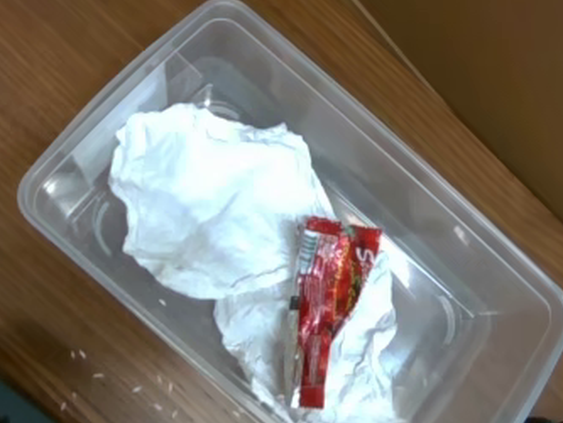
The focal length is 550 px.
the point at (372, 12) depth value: 496 mm.
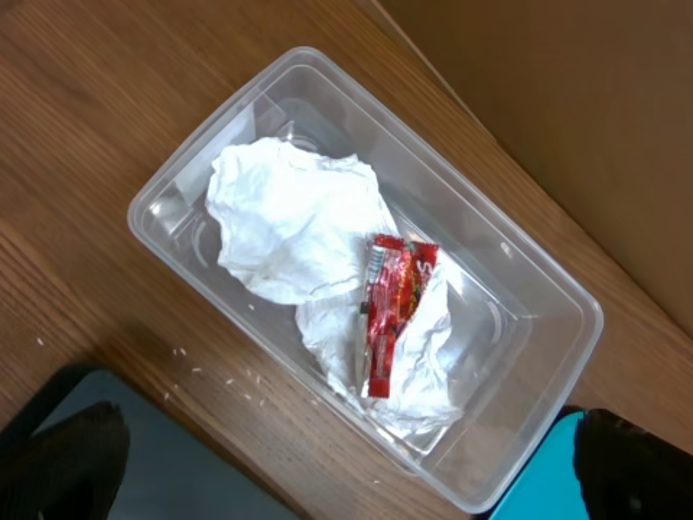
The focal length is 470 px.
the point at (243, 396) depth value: 391 mm.
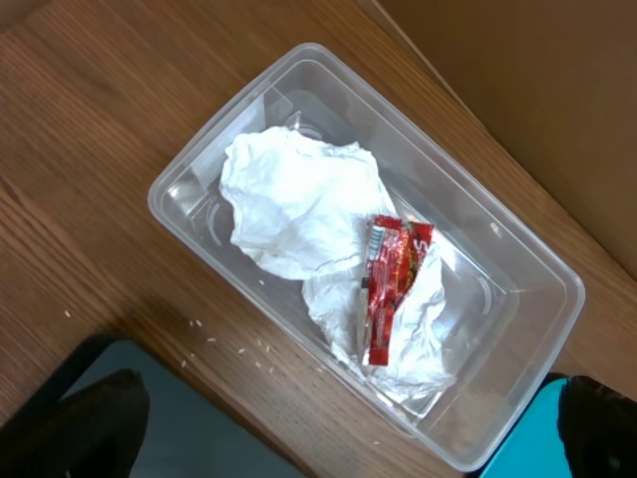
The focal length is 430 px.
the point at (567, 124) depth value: 397 mm.
